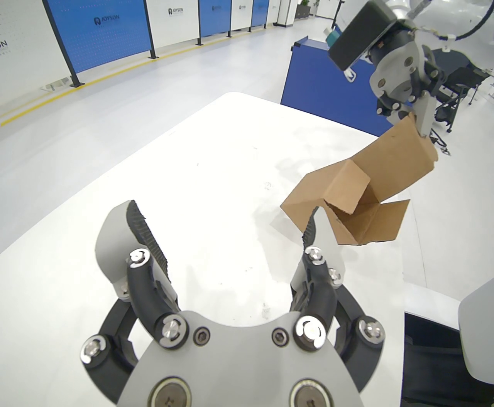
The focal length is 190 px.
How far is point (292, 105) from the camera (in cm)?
101.1
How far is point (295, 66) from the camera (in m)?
0.881
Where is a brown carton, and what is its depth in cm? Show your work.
Position in the image: (350, 188)
Endpoints: (347, 159), (393, 239)
Span in the image = √((393 − 347)² + (239 − 159)²) = 92 px
Physical span ≈ 12.7 cm
Distance from the camera = focal length × physical span / span in the image = 190 × 12.7 / 92 = 26.2 cm
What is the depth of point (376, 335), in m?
0.067
